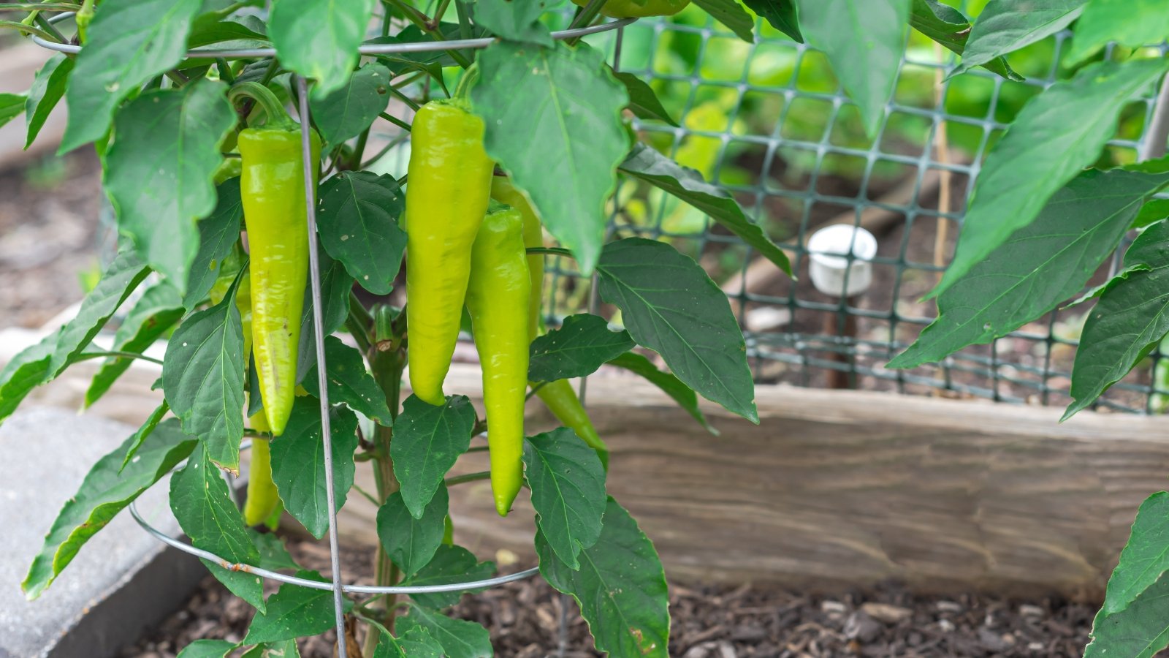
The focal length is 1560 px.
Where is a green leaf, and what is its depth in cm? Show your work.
Position in the image: (555, 134)
Edges: (525, 44), (595, 265)
Size in pixels = √((595 - 525)² + (265 - 44)²) = 232 px
Actual size ≈ 9.2 cm
Depth = focal length × actual size / size in pixels = 1560 × 9.2 / 232 = 61.9 cm
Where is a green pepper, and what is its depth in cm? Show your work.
Position in the image: (275, 248)
Edges: (264, 91), (278, 434)
Size in pixels = √((278 - 264)² + (434 - 91)²) = 343 px
Actual size ≈ 15.2 cm
Depth = focal length × actual size / size in pixels = 1560 × 15.2 / 343 = 69.1 cm
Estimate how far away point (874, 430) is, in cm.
101.3
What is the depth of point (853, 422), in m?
1.01
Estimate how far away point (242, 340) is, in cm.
71.2
